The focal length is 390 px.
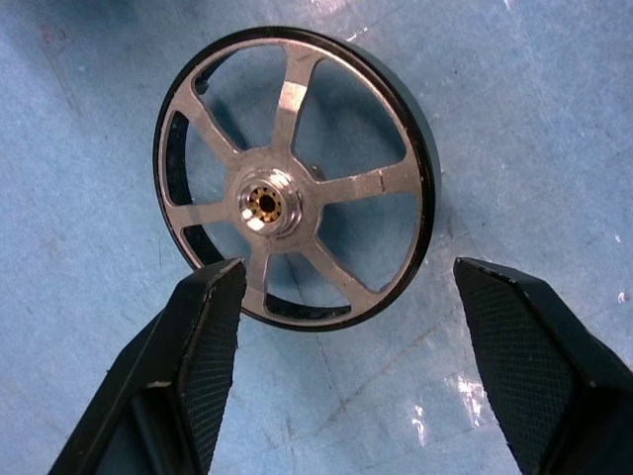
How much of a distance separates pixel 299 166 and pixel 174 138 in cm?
4.5

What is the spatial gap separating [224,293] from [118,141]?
8.0cm

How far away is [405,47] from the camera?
4.50 inches

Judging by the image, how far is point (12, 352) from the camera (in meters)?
0.172

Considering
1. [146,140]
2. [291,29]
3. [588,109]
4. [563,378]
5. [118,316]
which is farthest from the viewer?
[118,316]

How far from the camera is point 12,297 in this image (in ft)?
0.533

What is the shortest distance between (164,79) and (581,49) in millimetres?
126

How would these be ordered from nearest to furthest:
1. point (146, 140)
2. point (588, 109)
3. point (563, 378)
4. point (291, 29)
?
point (563, 378)
point (291, 29)
point (588, 109)
point (146, 140)

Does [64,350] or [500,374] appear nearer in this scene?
[500,374]

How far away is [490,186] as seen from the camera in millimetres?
123

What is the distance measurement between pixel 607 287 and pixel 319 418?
116 mm

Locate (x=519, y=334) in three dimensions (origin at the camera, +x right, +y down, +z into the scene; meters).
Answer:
(0.039, 0.018, 0.074)

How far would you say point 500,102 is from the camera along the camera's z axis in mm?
115

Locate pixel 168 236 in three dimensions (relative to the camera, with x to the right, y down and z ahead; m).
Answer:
(-0.055, -0.002, 0.144)

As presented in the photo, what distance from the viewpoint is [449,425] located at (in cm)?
15.3

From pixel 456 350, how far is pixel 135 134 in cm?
13.8

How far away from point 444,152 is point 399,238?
0.032 meters

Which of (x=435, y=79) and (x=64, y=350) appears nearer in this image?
(x=435, y=79)

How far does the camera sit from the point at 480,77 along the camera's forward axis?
4.48 inches

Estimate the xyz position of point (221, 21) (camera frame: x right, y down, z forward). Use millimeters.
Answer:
(-30, -68, 119)

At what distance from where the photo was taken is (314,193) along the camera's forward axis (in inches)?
3.94

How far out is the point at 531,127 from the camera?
4.57 inches
